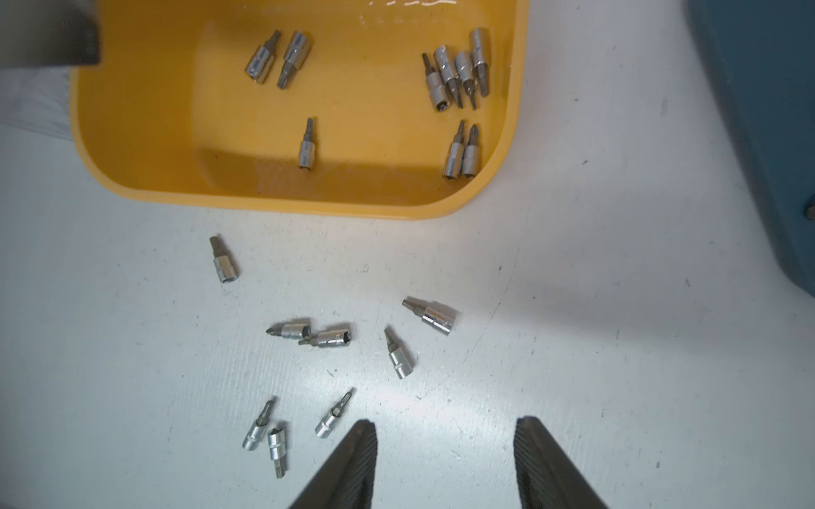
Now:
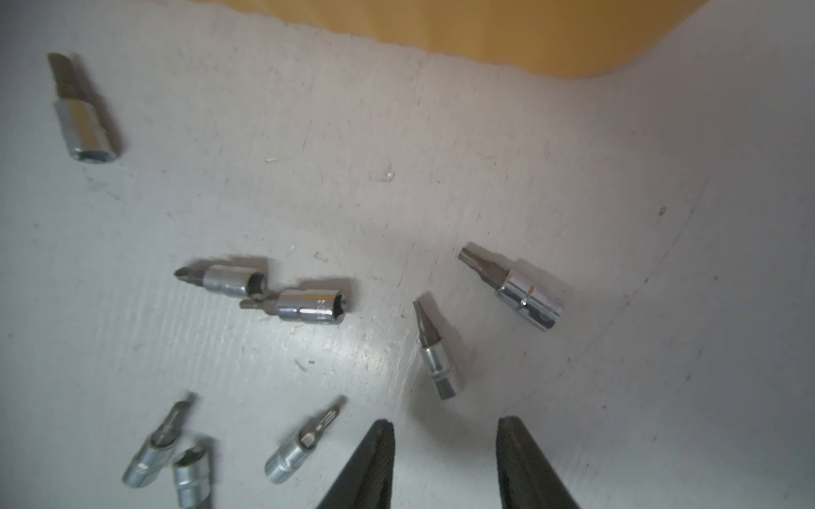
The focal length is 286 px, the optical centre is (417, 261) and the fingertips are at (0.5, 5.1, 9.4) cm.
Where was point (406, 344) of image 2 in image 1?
[382, 353]
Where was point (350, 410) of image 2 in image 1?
[357, 394]
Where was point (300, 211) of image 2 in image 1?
[324, 292]
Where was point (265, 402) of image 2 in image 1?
[313, 396]
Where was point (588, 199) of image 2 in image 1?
[462, 266]
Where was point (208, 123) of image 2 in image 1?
[279, 256]
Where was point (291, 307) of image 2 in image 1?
[323, 340]
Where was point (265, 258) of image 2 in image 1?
[309, 317]
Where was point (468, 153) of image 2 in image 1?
[402, 253]
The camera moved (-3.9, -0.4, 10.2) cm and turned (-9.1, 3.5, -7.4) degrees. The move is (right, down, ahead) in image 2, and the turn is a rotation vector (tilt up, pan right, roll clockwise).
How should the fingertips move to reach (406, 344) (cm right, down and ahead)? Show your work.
Same point in image 1: (382, 353)
Lens distortion: small
Without the rotation = (382, 353) rotated by (9.1, -3.5, 7.4) degrees = (357, 300)
Parallax in x = 357 - 406 = -49 px
Pixels from centre = 357 - 417 = -60 px
Depth = (focal length * move right - pixels from centre * move ahead) / parallax = (286 * (-3.9) - (-60) * 10.2) / (-49) = (-1115.4 - (-612)) / (-49) = -503.4 / (-49) = 10.3 cm
Right of the camera ~ -0.4 cm
Down from the camera ~ 2.8 cm
From the fingertips = (right, down, depth) - fingertips = (-0.4, 2.8, 10.3) - (0.5, 5.1, 9.4) = (-0.9, -2.3, 0.9) cm
Would the fingertips close on that exact spot? no
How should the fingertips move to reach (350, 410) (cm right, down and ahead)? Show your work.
Same point in image 1: (357, 394)
Lens distortion: small
Without the rotation = (357, 394) rotated by (9.1, -3.5, 7.4) degrees = (329, 335)
Parallax in y = 335 - 410 = -75 px
Pixels from centre = 335 - 261 = 74 px
Depth = (focal length * move down - pixels from centre * move ahead) / parallax = (286 * (-0.4) - 74 * 10.2) / (-75) = (-114.4 - 754.8) / (-75) = -869.2 / (-75) = 11.6 cm
Right of the camera ~ -2.8 cm
Down from the camera ~ 5.7 cm
From the fingertips = (right, down, depth) - fingertips = (-2.8, 5.7, 11.6) - (0.5, 5.1, 9.4) = (-3.3, 0.6, 2.2) cm
Would the fingertips close on that exact spot? no
